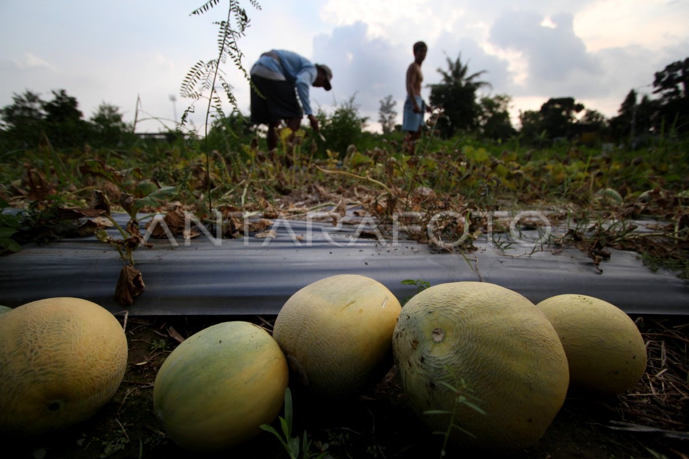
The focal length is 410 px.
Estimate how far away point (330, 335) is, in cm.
53.8
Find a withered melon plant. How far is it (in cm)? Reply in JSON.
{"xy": [131, 232], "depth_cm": 76.4}
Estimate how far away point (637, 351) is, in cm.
57.8
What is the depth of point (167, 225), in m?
0.897
